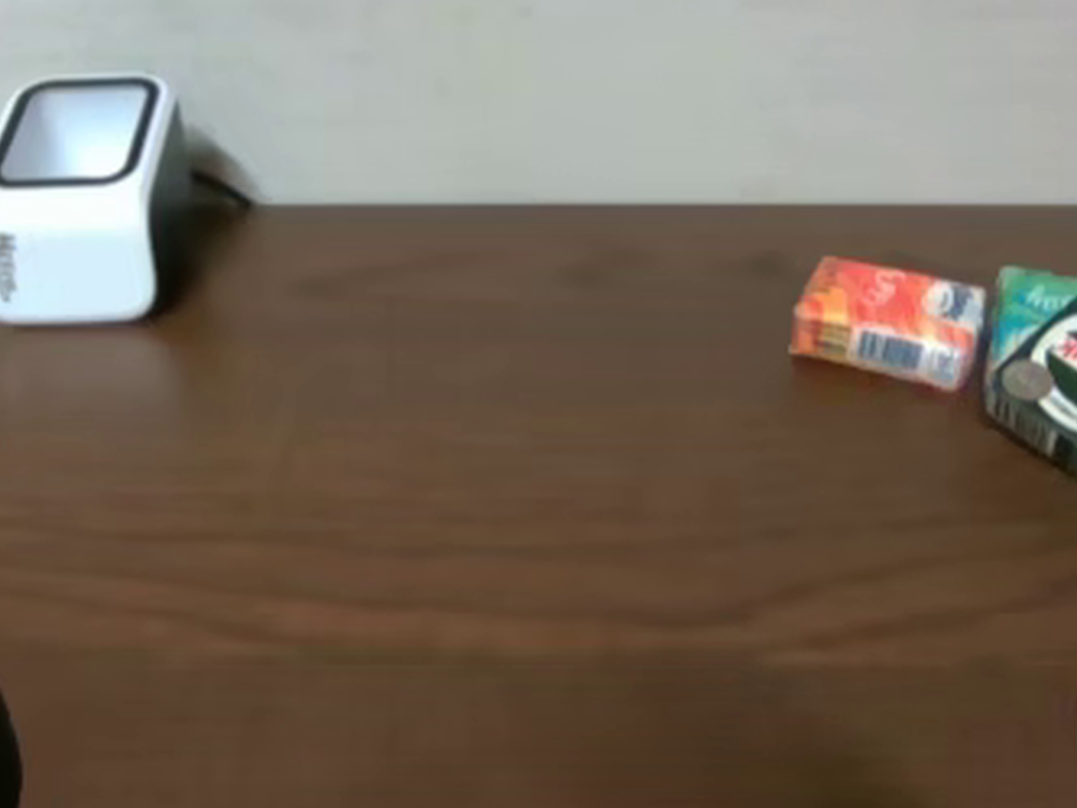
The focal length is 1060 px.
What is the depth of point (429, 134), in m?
0.605
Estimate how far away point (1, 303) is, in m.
0.498
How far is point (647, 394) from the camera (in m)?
0.446
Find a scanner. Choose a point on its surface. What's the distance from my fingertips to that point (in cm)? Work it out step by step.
Where the fingertips would meet: pixel (520, 749), depth ≈ 9.5 cm
Scanner: pixel (76, 196), depth ≈ 48.4 cm
Ahead = object depth - fingertip depth = 48.4 - 9.5 = 38.9 cm
Right of the fingertips ≈ -20.6 cm
Down from the fingertips ≈ -11.1 cm
Straight-line distance = √(ahead² + right² + down²) = √(38.9² + (-20.6)² + (-11.1)²) = 45.4 cm
